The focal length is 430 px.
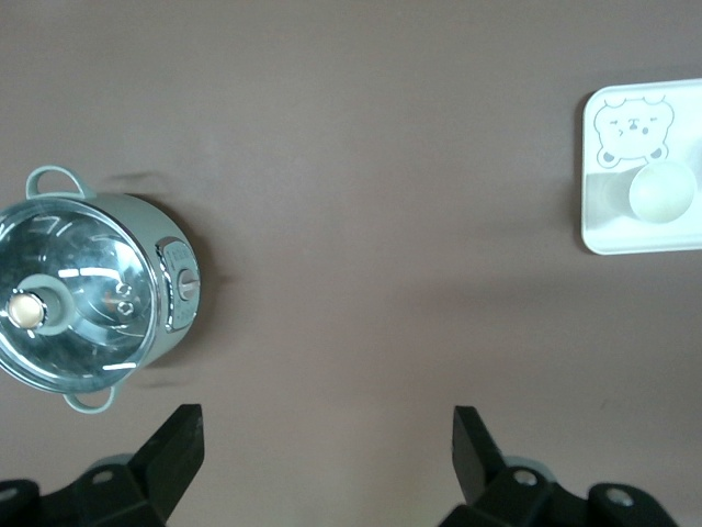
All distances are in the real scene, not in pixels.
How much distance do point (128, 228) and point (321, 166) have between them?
0.851ft

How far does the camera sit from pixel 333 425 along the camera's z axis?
25.91 inches

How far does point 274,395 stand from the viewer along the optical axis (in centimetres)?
65.6

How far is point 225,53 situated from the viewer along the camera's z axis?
57.8 centimetres

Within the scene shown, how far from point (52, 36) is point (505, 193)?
0.665 m

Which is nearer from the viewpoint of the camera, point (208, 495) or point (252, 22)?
point (252, 22)

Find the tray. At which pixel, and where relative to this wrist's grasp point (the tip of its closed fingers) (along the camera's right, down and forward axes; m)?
[602, 225], offset (0.353, -0.121, 0.418)

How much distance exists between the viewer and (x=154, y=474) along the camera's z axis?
0.384 feet

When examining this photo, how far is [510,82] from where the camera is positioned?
0.566 m

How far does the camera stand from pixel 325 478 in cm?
67.3

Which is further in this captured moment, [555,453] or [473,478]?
[555,453]

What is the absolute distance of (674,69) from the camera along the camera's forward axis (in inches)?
21.80

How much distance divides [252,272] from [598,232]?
19.36 inches

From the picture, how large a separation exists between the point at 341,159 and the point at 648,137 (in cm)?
41.4

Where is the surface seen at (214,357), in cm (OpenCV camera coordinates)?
(-21.5, 13.7, 65.1)

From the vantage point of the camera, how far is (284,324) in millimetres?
636

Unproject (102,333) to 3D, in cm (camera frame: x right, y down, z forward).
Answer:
(-34.1, 8.8, 57.2)

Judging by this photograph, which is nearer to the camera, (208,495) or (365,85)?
(365,85)
